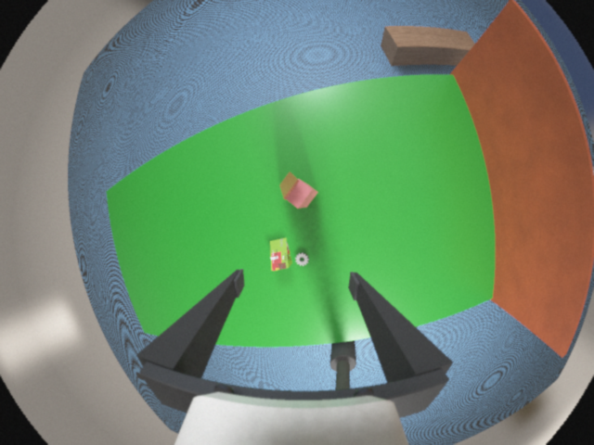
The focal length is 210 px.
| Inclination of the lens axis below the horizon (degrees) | 78 |
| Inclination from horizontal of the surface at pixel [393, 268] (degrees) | 0 |
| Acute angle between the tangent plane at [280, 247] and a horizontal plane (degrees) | 35 |
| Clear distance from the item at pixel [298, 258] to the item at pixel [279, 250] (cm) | 1.3 |
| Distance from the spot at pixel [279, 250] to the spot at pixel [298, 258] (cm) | 5.5 |
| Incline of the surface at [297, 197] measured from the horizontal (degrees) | 1 |
